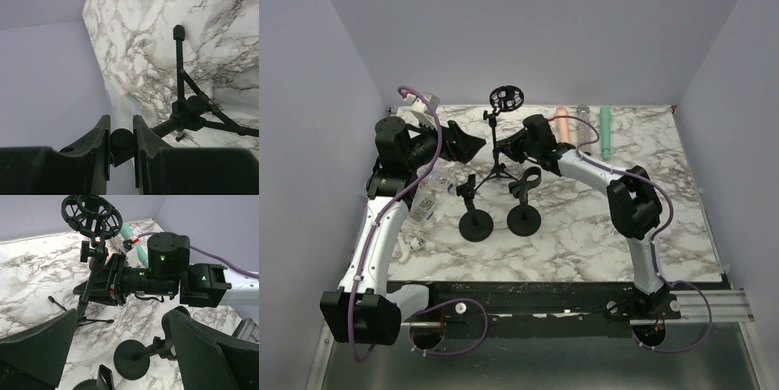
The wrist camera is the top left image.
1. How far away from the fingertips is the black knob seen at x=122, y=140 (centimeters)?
2.2
